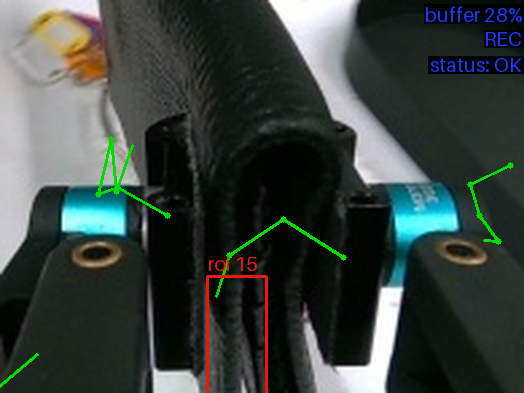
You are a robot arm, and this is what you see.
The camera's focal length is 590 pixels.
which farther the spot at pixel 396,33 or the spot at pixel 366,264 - the spot at pixel 396,33
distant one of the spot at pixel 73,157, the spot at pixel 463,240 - the spot at pixel 73,157
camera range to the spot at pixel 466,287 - 7 centimetres
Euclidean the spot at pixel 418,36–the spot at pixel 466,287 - 34 centimetres
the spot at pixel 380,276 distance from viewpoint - 9 centimetres
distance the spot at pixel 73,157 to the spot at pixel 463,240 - 22 centimetres
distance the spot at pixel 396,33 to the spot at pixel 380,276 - 32 centimetres
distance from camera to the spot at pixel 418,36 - 38 centimetres
